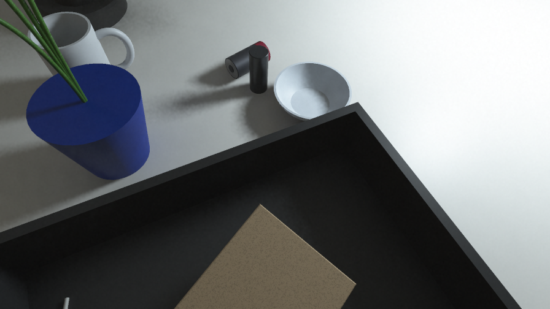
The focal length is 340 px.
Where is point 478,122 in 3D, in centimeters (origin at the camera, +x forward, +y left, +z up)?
(48.0, -29.0, 4.5)

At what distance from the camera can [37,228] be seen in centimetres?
29.3

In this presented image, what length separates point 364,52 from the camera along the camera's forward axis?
0.549m

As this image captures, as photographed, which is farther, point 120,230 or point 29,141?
point 29,141

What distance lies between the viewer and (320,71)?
1.602 feet

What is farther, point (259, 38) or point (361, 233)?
point (259, 38)

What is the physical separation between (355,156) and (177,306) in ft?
0.870

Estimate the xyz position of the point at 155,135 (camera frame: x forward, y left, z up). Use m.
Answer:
(0.442, 0.157, 0.025)

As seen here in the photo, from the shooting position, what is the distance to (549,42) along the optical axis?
23.05 inches

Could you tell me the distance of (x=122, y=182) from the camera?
403 millimetres

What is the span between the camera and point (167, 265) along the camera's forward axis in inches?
13.83

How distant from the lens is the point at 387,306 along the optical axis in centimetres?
34.0

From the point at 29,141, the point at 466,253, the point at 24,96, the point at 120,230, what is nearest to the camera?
the point at 466,253

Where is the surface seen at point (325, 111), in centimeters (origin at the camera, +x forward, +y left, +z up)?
(47.3, -7.1, 6.1)

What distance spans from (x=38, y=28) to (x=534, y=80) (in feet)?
2.147

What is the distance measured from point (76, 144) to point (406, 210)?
1.102 ft

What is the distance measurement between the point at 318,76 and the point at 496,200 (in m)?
0.281

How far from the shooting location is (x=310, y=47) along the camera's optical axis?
54.9cm

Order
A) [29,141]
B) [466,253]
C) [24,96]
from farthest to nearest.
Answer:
[24,96] > [29,141] > [466,253]

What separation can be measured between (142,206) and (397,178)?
26.4 centimetres

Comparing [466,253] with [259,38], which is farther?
[259,38]

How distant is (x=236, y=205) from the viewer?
1.284 ft

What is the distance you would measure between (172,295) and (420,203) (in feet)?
0.864
